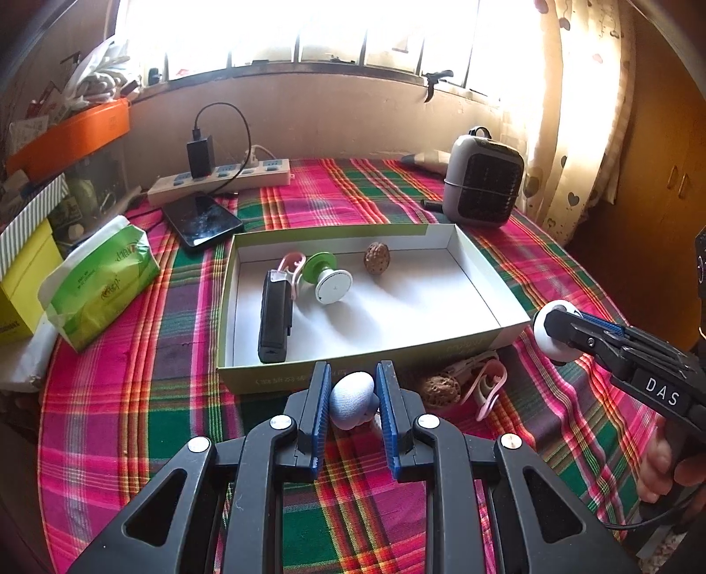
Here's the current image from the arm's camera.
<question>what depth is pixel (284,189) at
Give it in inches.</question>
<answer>15.6 inches.</answer>
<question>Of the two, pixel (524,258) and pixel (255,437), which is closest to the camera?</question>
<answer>Pixel (255,437).</answer>
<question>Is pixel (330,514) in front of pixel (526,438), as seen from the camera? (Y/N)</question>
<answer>Y.</answer>
